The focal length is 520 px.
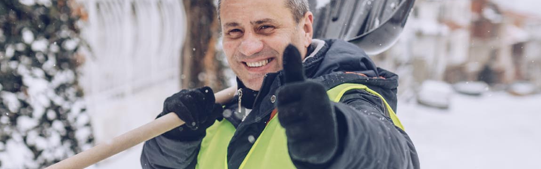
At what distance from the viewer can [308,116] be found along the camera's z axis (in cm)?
97

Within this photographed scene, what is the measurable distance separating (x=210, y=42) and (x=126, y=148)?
4405 mm

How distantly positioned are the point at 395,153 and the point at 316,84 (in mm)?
271

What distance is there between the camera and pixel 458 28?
103ft

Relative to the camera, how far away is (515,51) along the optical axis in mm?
39454

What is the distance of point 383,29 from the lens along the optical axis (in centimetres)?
229

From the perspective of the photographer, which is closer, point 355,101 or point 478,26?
point 355,101

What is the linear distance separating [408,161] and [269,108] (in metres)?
0.41

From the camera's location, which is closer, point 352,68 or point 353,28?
point 352,68

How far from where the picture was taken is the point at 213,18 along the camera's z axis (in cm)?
583

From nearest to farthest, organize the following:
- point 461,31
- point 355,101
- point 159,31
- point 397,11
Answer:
1. point 355,101
2. point 397,11
3. point 159,31
4. point 461,31

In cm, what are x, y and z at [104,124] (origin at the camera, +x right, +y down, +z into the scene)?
(-166, 40, 545)

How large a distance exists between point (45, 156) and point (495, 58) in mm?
38284

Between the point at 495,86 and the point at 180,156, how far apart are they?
126ft

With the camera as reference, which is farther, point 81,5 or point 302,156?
point 81,5

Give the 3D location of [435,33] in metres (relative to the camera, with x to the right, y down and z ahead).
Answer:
(8.82, -2.76, 26.78)

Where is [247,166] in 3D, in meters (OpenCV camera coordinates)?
(-0.06, 0.22, 1.36)

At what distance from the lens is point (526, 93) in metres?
34.6

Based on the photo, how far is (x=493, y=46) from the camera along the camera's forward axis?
36.4m

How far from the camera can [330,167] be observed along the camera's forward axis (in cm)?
101

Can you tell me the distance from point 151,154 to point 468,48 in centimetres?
3476

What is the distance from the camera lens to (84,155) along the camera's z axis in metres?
1.54

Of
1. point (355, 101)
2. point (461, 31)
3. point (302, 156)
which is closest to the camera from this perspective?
point (302, 156)
